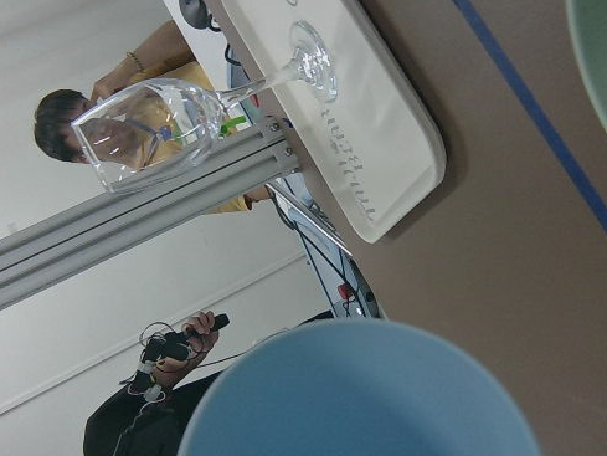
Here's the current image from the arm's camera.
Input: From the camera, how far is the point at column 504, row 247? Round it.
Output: 0.35 m
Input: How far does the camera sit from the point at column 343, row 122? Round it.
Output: 0.49 m
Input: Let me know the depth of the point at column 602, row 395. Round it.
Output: 0.33 m
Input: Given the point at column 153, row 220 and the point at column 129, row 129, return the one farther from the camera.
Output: The point at column 153, row 220
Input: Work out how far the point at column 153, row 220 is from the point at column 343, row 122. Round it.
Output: 0.25 m
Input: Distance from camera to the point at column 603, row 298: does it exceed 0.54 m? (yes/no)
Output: No
